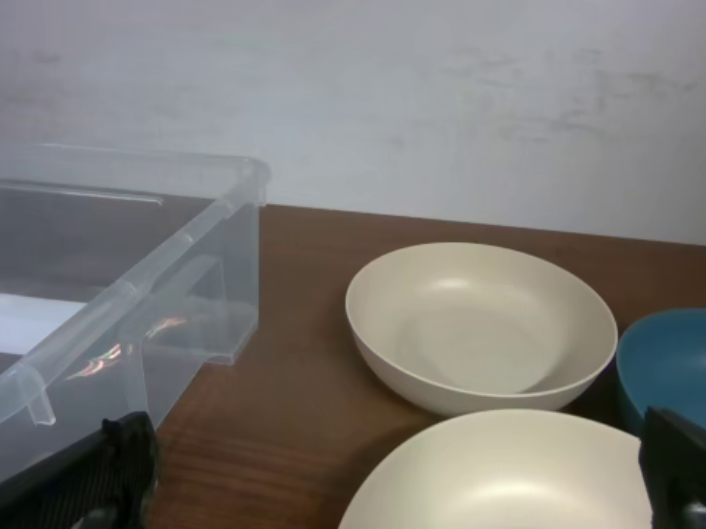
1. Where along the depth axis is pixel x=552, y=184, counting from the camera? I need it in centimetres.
56.7 cm
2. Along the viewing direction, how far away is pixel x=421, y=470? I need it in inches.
10.1 in
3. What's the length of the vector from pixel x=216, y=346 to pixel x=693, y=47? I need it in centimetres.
55.2 cm
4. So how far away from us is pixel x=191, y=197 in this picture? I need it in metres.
0.386 m
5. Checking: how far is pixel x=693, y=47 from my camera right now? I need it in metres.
0.471 m
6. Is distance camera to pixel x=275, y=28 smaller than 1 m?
Yes
